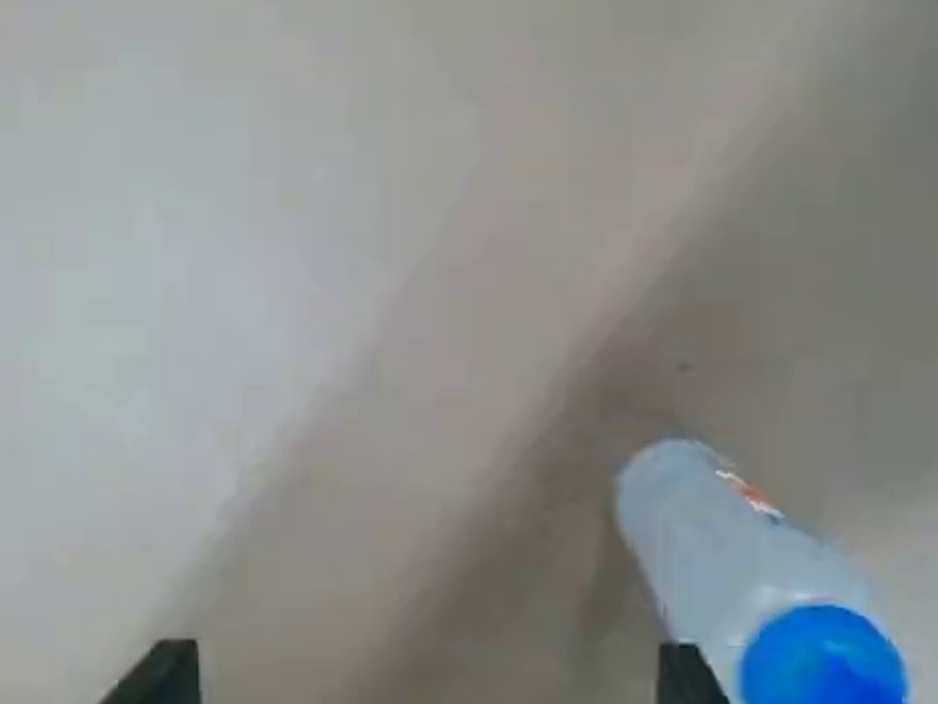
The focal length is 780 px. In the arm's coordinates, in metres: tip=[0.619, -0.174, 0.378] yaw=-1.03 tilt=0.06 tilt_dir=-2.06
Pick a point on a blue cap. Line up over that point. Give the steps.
Blue cap: at (820, 676)
Where the gripper would land: (455, 379)
Gap right in the image ≈ 0.138 m
Gap up in the image ≈ -0.072 m
Image right, in the arm's axes = (cos(yaw), sin(yaw)) = (cos(-1.03), sin(-1.03)) = (0.515, -0.857)
Image up, in the arm's axes = (-sin(yaw), cos(yaw)) = (0.857, 0.515)
Move = gap right · image right + gap up · image up = 0.138 · (0.515, -0.857) + (-0.072) · (0.857, 0.515) = (0.009, -0.155) m
New position = tip + move = (0.619, -0.174) + (0.009, -0.155) = (0.628, -0.329) m
Distance to move = √(0.009² + (-0.155)²) = 0.155 m
Lined up before the move (within 0.02 m)? 0.155 ≥ 0.02, so no
